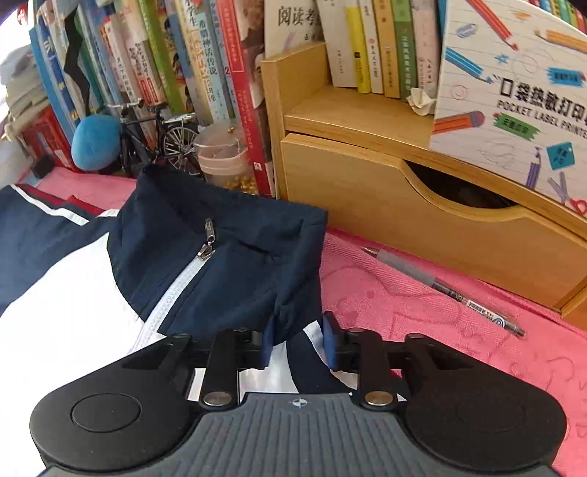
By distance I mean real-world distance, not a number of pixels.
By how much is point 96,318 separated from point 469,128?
28.5 cm

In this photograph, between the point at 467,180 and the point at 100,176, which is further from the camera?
the point at 100,176

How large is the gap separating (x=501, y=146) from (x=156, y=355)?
19.8cm

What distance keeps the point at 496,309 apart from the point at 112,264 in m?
0.29

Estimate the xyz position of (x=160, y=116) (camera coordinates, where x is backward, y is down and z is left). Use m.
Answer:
(-0.260, -0.160, 0.160)

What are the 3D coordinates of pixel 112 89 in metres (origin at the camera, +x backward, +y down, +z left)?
(-0.243, -0.211, 0.240)

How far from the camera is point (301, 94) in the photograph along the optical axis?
188mm

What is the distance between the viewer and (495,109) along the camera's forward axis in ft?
0.35

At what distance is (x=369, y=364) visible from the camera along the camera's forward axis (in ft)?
0.25

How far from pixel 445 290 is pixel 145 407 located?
0.18 metres

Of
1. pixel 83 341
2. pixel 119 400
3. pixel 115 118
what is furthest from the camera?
pixel 115 118

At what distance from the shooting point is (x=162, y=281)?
7.03 inches

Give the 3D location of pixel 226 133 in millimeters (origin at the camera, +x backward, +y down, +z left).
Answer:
(-221, -107, 64)

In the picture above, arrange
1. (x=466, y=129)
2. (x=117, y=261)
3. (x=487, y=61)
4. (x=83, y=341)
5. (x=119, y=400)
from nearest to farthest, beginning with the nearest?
(x=119, y=400), (x=487, y=61), (x=466, y=129), (x=83, y=341), (x=117, y=261)

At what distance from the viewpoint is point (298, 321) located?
0.15 m

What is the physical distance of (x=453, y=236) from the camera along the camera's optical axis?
0.594 ft

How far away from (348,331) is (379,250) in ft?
0.35

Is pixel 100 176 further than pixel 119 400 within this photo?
Yes

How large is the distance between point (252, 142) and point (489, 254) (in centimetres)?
21.1

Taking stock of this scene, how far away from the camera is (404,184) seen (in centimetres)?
17.2

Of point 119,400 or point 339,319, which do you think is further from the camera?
point 339,319

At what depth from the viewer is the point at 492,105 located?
10.7 cm

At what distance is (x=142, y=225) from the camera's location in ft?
0.63
